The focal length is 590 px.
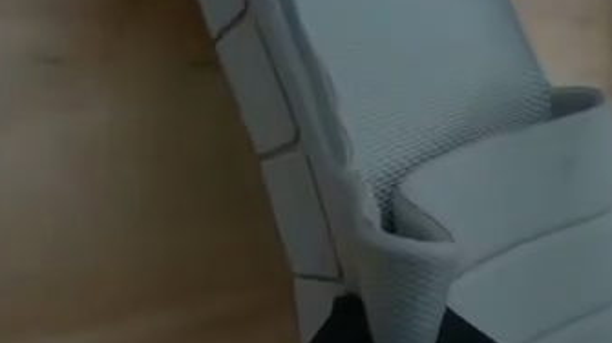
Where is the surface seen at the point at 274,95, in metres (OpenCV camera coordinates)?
(-0.005, -0.014, 0.110)

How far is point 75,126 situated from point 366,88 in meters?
0.071

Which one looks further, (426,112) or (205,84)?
(205,84)

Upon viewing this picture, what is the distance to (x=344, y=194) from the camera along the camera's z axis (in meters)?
0.101

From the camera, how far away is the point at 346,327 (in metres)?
0.091

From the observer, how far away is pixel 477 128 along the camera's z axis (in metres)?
0.126

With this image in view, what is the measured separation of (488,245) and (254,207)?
7.3 centimetres

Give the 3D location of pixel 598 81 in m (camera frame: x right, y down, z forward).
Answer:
(0.157, -0.048, 0.314)

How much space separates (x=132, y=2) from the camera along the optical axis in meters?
0.153

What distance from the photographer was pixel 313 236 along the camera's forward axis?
0.108 m

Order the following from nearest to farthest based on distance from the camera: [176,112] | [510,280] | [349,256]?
[349,256] → [510,280] → [176,112]

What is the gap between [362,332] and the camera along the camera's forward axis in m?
0.086

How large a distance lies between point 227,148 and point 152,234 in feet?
0.106

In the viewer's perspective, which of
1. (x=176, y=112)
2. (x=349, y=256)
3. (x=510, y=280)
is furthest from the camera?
(x=176, y=112)

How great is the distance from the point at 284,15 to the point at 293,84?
0.012 metres

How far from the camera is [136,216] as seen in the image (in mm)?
150

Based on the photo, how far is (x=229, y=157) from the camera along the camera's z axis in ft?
0.552

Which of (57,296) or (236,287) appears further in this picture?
(236,287)

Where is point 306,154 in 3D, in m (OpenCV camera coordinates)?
(0.000, -0.003, 0.107)

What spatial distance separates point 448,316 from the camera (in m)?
0.092

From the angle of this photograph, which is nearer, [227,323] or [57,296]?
[57,296]

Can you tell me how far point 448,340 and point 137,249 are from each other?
0.092 meters

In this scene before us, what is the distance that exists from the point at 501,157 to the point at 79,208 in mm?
97
